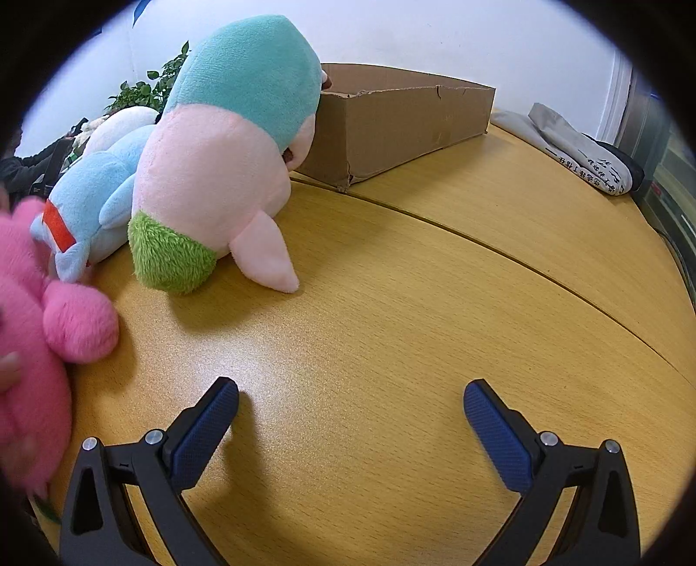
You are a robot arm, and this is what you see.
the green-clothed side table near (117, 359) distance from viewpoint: green-clothed side table not visible
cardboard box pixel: (405, 118)
